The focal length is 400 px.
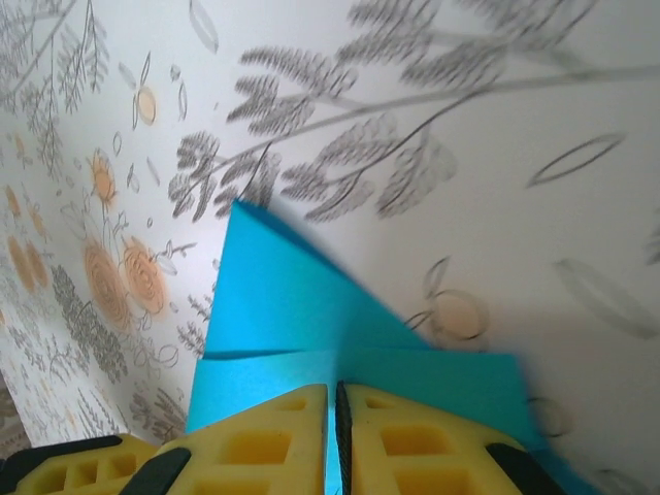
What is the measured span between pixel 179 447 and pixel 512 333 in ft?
0.181

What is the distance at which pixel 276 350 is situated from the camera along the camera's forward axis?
0.325 feet

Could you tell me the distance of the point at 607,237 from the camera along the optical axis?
0.168 ft

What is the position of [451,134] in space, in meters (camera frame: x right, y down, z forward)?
(0.018, -0.017, 0.060)

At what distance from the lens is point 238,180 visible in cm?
9.5

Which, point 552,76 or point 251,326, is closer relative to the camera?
point 552,76

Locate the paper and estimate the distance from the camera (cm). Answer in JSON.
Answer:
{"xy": [289, 309], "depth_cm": 9.3}

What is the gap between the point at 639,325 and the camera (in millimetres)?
52

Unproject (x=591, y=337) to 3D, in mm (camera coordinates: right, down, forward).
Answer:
(36, 13, 56)

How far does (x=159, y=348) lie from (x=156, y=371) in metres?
0.017

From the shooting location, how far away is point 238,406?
0.113 meters

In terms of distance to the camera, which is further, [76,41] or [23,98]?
[23,98]

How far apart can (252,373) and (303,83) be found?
0.073m

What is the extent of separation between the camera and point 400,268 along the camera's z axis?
7.3cm

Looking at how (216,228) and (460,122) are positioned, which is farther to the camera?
(216,228)

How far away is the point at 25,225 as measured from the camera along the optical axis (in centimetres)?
23.4

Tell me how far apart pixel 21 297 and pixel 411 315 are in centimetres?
34.1

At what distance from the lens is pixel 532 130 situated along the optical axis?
0.174 feet
